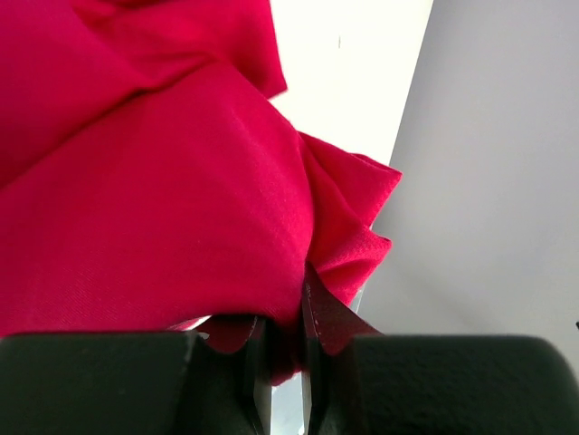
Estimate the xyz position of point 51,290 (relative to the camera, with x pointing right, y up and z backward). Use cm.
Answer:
(-7.0, -2.0, -10.3)

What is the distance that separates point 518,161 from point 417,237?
0.25 metres

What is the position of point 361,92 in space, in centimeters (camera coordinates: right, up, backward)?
(8.8, 16.3, -44.5)

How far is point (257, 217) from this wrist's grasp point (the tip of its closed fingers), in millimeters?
37

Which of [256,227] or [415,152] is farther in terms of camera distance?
[415,152]

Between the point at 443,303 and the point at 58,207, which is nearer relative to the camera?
the point at 58,207

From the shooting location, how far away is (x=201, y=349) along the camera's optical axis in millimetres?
36

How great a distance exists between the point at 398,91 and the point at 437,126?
152 mm

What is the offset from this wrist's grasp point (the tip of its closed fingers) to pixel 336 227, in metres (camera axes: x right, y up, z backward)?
(0.021, 0.015, -0.002)

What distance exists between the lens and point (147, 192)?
0.12 metres

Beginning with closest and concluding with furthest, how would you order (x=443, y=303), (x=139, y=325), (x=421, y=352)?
(x=421, y=352) < (x=139, y=325) < (x=443, y=303)

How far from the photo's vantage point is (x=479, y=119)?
631 mm

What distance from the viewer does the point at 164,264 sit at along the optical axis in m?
0.11

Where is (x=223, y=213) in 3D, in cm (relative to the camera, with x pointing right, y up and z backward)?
(-2.2, 0.3, -11.7)

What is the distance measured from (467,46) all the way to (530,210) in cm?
31.2

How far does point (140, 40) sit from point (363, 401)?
15.8 cm

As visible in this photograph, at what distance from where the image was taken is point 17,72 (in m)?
0.12

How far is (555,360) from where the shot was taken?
3.2 cm

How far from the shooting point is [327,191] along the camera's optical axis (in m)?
0.16

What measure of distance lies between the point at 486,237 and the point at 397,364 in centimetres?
77.0

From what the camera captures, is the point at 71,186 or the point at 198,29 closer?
the point at 71,186

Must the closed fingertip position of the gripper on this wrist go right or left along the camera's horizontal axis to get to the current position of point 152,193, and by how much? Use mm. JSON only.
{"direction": "left", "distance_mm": 44}

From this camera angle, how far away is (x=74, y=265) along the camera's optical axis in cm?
10.4

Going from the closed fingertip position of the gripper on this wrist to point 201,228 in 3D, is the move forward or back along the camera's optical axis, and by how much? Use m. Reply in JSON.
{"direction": "back", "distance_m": 0.036}

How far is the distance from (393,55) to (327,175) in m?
0.41

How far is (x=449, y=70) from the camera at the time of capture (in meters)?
0.63

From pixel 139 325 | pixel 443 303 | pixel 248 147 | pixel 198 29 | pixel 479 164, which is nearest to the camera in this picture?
pixel 139 325
